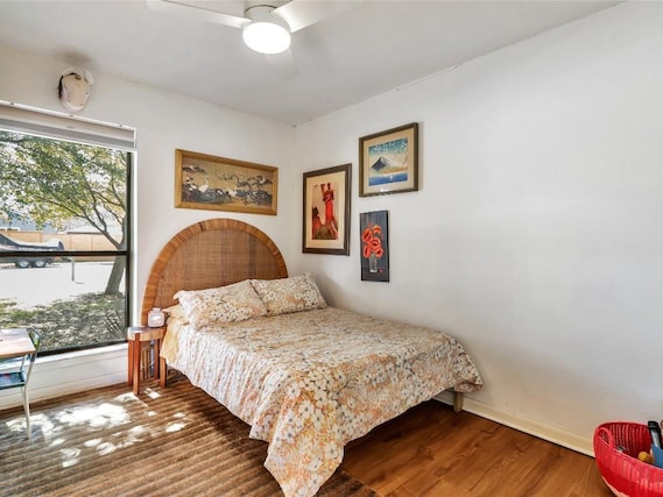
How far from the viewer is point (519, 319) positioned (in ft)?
7.68

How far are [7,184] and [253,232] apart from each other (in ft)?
6.29

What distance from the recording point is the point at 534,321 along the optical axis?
2.28 metres

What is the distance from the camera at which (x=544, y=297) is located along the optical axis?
223cm

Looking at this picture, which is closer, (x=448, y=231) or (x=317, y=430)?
(x=317, y=430)

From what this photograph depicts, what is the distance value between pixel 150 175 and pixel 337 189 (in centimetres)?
168

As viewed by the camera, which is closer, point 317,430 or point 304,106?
point 317,430

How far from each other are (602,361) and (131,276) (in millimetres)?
3476

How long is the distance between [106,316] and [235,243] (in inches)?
49.5

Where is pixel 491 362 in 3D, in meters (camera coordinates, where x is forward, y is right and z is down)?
(2.48, 1.12, 0.80)

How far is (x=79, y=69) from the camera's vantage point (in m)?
2.71

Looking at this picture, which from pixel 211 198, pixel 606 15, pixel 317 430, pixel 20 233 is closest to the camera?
pixel 317 430

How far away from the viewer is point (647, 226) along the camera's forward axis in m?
1.87

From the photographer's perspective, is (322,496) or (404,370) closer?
(322,496)

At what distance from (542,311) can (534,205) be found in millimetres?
681

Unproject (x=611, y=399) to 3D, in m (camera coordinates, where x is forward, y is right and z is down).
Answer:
(1.99, 1.59, 0.86)

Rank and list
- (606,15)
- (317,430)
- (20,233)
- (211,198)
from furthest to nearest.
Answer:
1. (211,198)
2. (20,233)
3. (606,15)
4. (317,430)

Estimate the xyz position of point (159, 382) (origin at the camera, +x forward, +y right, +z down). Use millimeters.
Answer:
(2987, -1442, 1122)

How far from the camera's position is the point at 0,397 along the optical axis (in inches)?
97.9

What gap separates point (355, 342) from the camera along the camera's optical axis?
2.26 metres

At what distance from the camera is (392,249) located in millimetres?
3066

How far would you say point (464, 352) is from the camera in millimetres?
2508

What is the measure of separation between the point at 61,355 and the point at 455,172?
3336 millimetres
